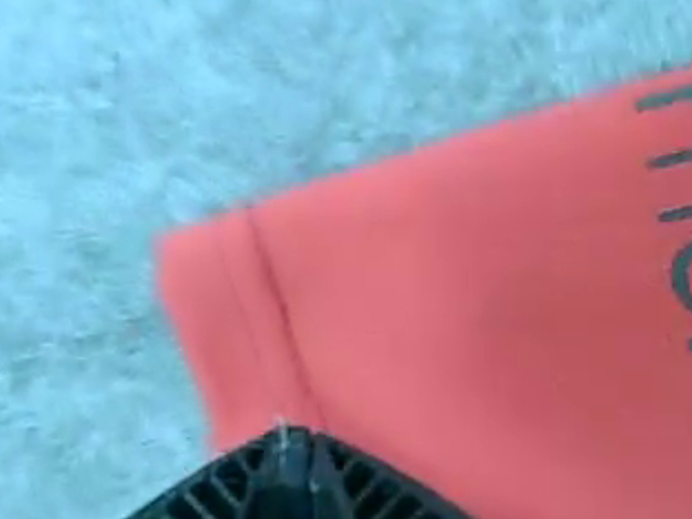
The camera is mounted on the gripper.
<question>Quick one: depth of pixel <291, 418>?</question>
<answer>6.2 inches</answer>
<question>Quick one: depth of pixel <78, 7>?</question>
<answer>7.5 inches</answer>
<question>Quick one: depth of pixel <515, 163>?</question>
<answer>5.9 inches</answer>
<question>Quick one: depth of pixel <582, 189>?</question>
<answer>5.7 inches</answer>
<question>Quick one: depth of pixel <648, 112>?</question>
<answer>5.7 inches</answer>
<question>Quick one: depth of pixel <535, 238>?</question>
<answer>5.7 inches</answer>
